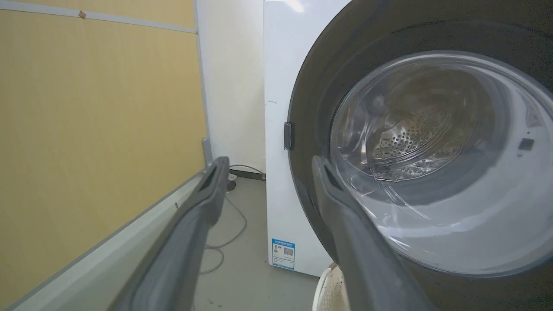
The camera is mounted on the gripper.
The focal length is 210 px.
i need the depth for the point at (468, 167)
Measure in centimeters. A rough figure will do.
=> around 41cm
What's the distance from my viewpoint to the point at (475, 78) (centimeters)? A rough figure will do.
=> around 35cm
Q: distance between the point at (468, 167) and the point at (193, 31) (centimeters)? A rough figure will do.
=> around 107cm
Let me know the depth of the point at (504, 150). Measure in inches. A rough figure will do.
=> around 15in
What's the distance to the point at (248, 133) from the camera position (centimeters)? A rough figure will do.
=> around 109cm
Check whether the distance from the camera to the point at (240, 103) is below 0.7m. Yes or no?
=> no
